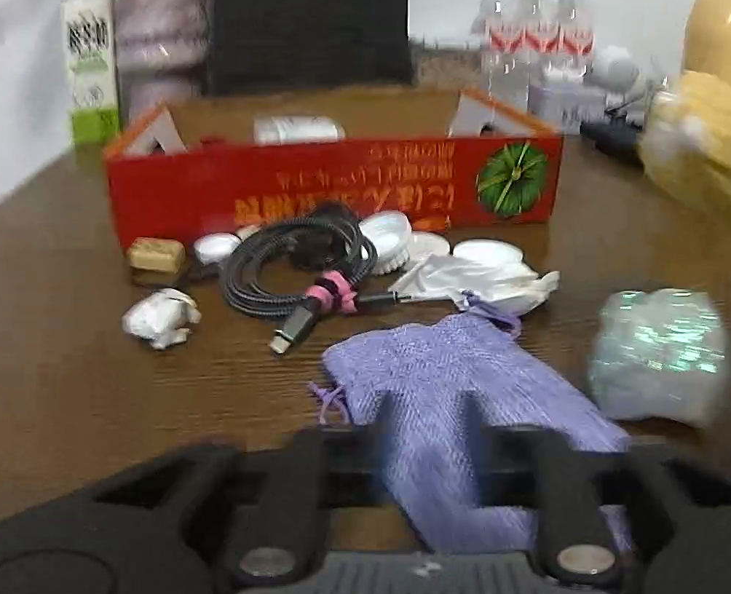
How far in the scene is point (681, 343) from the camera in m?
0.192

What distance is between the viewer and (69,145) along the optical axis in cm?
76.7

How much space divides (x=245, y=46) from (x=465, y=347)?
56.1cm

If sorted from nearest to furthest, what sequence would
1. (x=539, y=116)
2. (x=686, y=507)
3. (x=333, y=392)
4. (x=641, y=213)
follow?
(x=686, y=507)
(x=333, y=392)
(x=641, y=213)
(x=539, y=116)

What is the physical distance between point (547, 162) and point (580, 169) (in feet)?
0.614

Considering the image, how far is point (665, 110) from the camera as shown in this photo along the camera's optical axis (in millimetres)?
178

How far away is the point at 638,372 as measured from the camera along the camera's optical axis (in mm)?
200

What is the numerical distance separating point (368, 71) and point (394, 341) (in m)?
0.522

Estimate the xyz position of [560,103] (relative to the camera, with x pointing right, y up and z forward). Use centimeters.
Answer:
(26.9, 27.1, 68.8)

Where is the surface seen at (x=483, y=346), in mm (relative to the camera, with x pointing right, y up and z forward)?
(53, -23, 241)

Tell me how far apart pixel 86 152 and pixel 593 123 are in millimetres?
672

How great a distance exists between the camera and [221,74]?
649 mm

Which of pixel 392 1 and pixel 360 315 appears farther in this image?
pixel 392 1

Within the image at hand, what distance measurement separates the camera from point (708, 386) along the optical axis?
185 mm

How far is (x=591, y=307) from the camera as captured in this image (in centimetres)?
29.6

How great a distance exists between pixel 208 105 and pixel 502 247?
36.5 centimetres

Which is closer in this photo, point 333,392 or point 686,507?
point 686,507

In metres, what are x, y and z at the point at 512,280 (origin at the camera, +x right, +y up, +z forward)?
(0.079, 0.009, 0.283)

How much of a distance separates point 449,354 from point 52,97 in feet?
2.663

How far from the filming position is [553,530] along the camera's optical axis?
0.066m

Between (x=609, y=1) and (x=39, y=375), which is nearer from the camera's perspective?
(x=39, y=375)

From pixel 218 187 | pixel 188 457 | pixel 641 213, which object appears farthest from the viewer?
pixel 641 213

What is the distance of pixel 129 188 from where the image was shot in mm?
334
